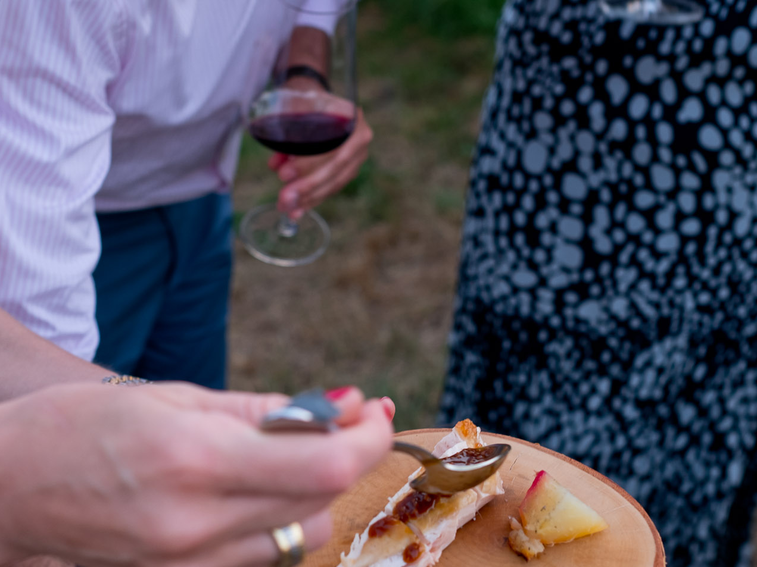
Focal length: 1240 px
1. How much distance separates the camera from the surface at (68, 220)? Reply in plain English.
From the viewpoint of this photo, the surface at (68, 220) is 83.8 cm away.
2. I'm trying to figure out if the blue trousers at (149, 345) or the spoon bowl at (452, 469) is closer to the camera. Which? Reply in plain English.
Of the blue trousers at (149, 345) and the spoon bowl at (452, 469), the one in front from the camera's view is the spoon bowl.
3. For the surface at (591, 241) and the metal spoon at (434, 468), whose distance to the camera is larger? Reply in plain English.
Of the surface at (591, 241) and the metal spoon at (434, 468), the one sitting further away is the surface at (591, 241).
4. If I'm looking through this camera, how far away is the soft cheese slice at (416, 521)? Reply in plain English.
From where the picture was taken, the soft cheese slice at (416, 521) is about 74.4 cm away.
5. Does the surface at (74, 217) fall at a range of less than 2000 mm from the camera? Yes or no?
Yes
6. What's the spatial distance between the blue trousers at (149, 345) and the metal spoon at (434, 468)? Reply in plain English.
The blue trousers at (149, 345) and the metal spoon at (434, 468) are 58.7 cm apart.
